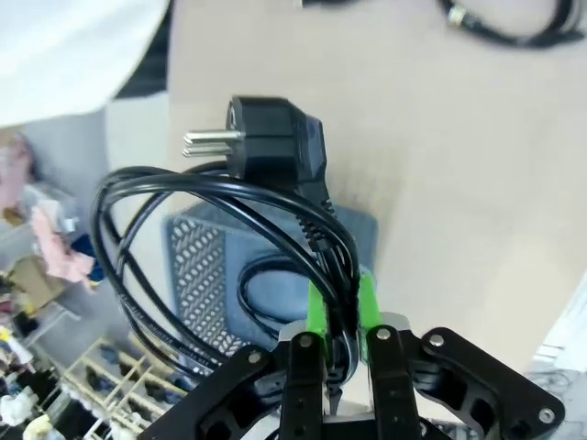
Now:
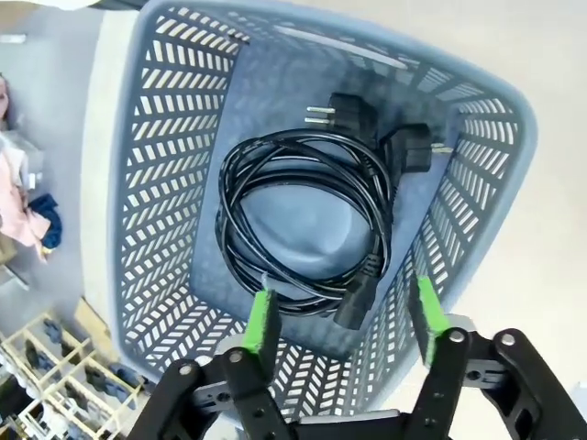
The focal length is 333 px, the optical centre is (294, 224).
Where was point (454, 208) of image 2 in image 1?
hidden
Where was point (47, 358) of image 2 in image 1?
[108, 380]
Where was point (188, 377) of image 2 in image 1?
on the gripper
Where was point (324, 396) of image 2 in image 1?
hidden
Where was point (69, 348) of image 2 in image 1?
[127, 367]
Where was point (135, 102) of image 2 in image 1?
[175, 261]
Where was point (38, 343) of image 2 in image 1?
[97, 367]
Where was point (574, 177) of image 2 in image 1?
[473, 245]
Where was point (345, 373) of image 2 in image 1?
hidden
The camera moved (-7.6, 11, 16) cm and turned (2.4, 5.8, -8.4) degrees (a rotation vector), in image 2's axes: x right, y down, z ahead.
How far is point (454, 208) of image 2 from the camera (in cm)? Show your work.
Same point in image 1: hidden, so can't triangulate
Estimated depth ≈ 19.8 cm
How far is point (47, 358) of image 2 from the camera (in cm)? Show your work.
Same point in image 1: (108, 380)
Lens distortion: too large to triangulate
Estimated depth ≈ 178.1 cm
